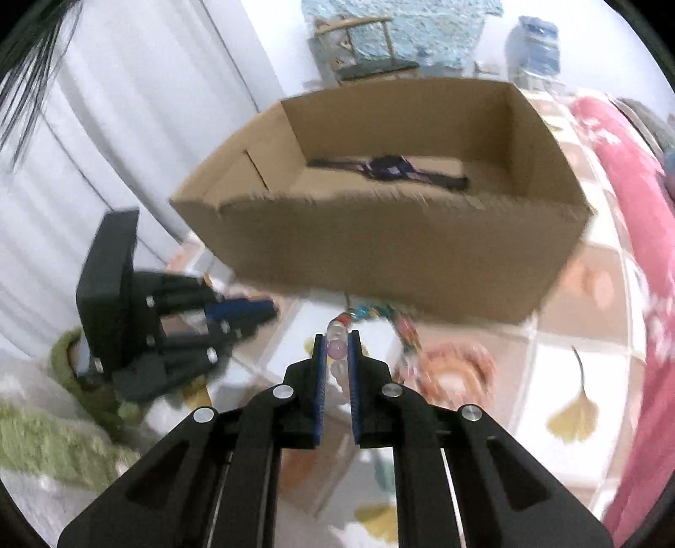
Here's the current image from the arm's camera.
Q: If I'm looking through this camera, how far away is the spot at column 380, row 101? Give it in centimetres. Answer in JSON.
A: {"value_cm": 23.4}
Q: From the spot at column 322, row 71, how far is the spot at column 114, row 307? Give it in centimetres. Answer in JSON.
A: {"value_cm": 195.0}
Q: Which sits further from the lens, the spot at column 490, row 327 or the spot at column 322, row 71? Answer in JSON.
A: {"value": "spot at column 322, row 71"}
Q: How do the spot at column 311, row 293 and the spot at column 398, row 315 compare, which is closer to the camera? Answer in JSON.
A: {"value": "spot at column 398, row 315"}
